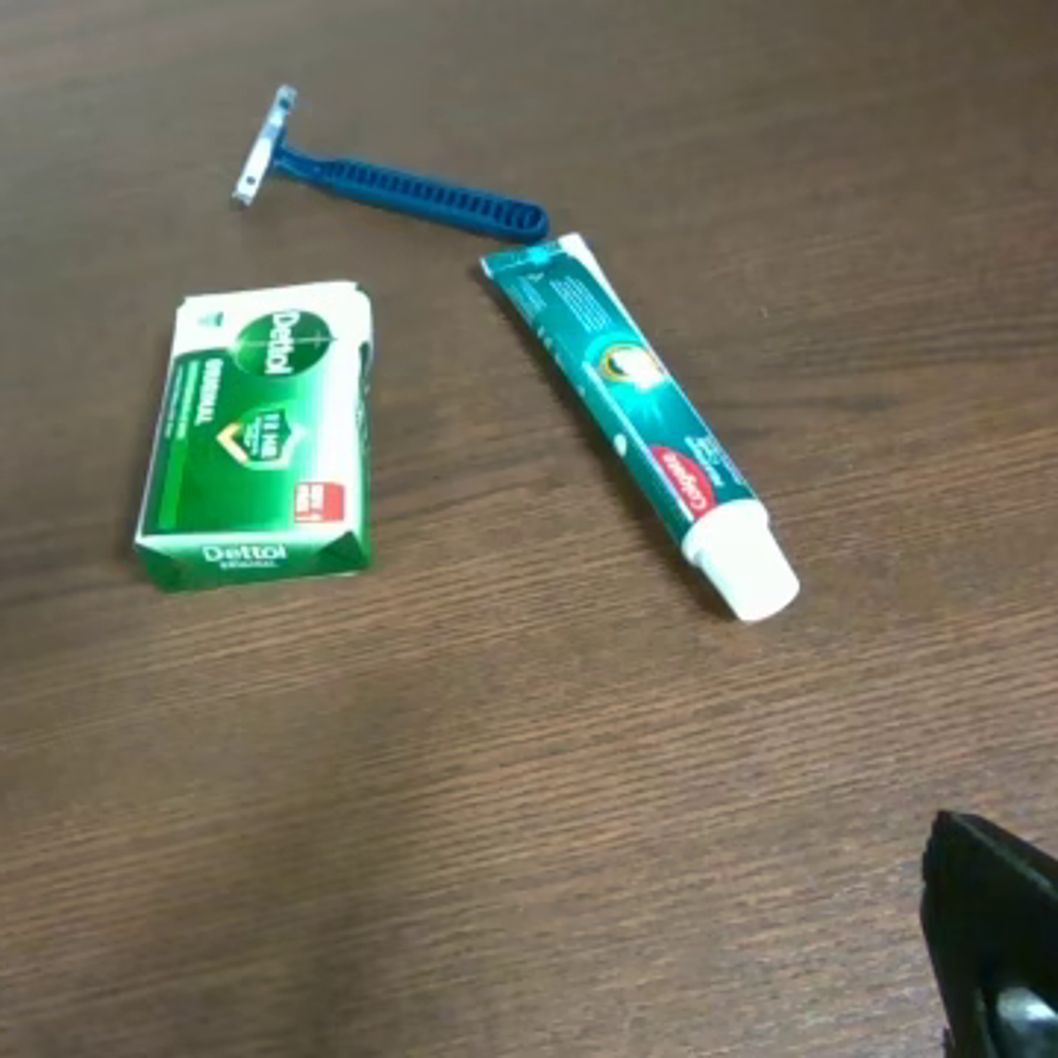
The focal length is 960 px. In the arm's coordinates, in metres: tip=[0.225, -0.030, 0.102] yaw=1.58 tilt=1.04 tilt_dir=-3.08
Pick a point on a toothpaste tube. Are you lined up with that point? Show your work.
Toothpaste tube: at (645, 433)
Spot straight below the gripper: (477, 1035)
Offset right in the picture ≈ 0.048 m
Offset up in the picture ≈ 0.138 m
Picture right, in the arm's axes = (cos(yaw), sin(yaw)) = (cos(1.58), sin(1.58)) = (-0.009, 1.000)
Picture up, in the arm's axes = (-sin(yaw), cos(yaw)) = (-1.000, -0.009)
Move = offset right × picture right + offset up × picture up = 0.048 × (-0.009, 1.000) + 0.138 × (-1.000, -0.009) = (-0.138, 0.047) m
Goal = tip + move = (0.225, -0.030) + (-0.138, 0.047) = (0.087, 0.017) m
Length of the move = √((-0.138)² + 0.047²) = 0.146 m
Lined up (within 0.02 m)? 0.146 ≥ 0.02, so no
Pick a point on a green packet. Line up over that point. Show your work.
Green packet: at (260, 436)
Spot straight below the gripper: (477, 1035)
Offset right in the picture ≈ -0.052 m
Offset up in the picture ≈ 0.135 m
Picture right, in the arm's axes = (cos(yaw), sin(yaw)) = (cos(1.58), sin(1.58)) = (-0.009, 1.000)
Picture up, in the arm's axes = (-sin(yaw), cos(yaw)) = (-1.000, -0.009)
Move = offset right × picture right + offset up × picture up = -0.052 × (-0.009, 1.000) + 0.135 × (-1.000, -0.009) = (-0.135, -0.053) m
Goal = tip + move = (0.225, -0.030) + (-0.135, -0.053) = (0.090, -0.083) m
Length of the move = √((-0.135)² + (-0.053)²) = 0.145 m
Lined up to begin with (within 0.02 m)? 0.145 ≥ 0.02, so no
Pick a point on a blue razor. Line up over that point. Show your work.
Blue razor: at (383, 186)
Spot straight below the gripper: (477, 1035)
Offset right in the picture ≈ -0.026 m
Offset up in the picture ≈ 0.263 m
Picture right, in the arm's axes = (cos(yaw), sin(yaw)) = (cos(1.58), sin(1.58)) = (-0.009, 1.000)
Picture up, in the arm's axes = (-sin(yaw), cos(yaw)) = (-1.000, -0.009)
Move = offset right × picture right + offset up × picture up = -0.026 × (-0.009, 1.000) + 0.263 × (-1.000, -0.009) = (-0.263, -0.028) m
Goal = tip + move = (0.225, -0.030) + (-0.263, -0.028) = (-0.038, -0.058) m
Length of the move = √((-0.263)² + (-0.028)²) = 0.264 m
Lined up to begin with (within 0.02 m)? 0.264 ≥ 0.02, so no
